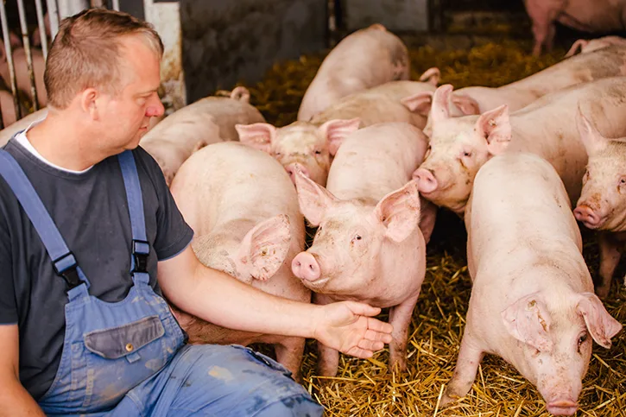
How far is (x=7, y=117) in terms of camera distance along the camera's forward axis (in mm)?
5457

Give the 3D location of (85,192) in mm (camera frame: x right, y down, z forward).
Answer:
(-699, -50, 2336)

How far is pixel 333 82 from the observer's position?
6047 mm

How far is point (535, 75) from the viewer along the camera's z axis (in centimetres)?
578

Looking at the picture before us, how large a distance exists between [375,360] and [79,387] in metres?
1.74

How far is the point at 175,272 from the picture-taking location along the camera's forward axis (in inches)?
103

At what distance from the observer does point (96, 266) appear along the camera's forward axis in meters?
2.34

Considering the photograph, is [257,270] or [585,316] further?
[257,270]

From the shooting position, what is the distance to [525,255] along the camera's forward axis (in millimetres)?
3166

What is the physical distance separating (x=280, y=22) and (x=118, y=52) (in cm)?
608

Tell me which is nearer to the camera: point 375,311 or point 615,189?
point 375,311

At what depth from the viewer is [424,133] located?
15.5 feet

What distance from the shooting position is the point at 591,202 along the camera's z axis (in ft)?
12.7

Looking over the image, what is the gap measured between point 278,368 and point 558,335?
3.29ft

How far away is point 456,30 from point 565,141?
179 inches

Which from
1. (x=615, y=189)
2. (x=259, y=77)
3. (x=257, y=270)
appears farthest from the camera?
(x=259, y=77)

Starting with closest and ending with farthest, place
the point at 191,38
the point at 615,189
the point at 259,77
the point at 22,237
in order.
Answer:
the point at 22,237
the point at 615,189
the point at 191,38
the point at 259,77

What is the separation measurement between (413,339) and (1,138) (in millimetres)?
2864

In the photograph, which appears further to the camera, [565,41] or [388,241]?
[565,41]

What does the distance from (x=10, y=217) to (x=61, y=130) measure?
11.6 inches

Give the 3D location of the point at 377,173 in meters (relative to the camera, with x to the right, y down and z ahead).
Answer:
(0.34, -0.19, 4.02)

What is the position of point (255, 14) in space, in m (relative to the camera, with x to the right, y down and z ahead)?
(-0.57, -1.92, 7.53)

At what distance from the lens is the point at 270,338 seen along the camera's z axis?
131 inches
